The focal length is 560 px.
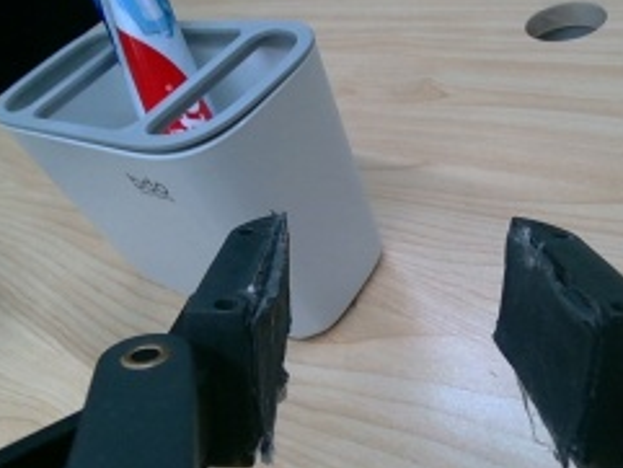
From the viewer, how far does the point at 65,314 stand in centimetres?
32.3

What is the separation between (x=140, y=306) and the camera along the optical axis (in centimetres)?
30.5

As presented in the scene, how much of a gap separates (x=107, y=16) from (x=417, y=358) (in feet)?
0.60

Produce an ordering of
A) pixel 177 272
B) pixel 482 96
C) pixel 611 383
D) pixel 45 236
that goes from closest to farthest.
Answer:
pixel 611 383
pixel 177 272
pixel 482 96
pixel 45 236

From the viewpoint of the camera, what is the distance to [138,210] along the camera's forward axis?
0.23m

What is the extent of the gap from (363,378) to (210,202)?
0.311ft

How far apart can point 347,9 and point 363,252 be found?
30.6 cm

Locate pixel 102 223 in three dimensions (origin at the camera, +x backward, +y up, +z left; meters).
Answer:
(-0.279, 0.005, 0.101)

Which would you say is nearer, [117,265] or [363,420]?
[363,420]

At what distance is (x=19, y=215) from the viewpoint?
0.42m

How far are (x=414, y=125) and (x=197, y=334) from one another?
0.28m

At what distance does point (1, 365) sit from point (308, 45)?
0.24 metres

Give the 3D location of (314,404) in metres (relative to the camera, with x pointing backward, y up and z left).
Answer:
(-0.226, -0.069, -0.001)

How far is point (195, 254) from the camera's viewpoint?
0.764 ft

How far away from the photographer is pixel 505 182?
27.4cm

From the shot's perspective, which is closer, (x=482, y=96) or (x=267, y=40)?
(x=267, y=40)

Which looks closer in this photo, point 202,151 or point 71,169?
point 202,151

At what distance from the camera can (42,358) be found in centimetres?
30.4

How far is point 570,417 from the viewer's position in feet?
0.25

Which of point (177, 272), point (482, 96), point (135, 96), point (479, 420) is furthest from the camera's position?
point (482, 96)

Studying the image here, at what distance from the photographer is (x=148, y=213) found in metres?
0.23

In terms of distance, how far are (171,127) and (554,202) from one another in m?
0.17

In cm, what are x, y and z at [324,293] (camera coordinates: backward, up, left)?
(-23.4, -2.5, -0.6)
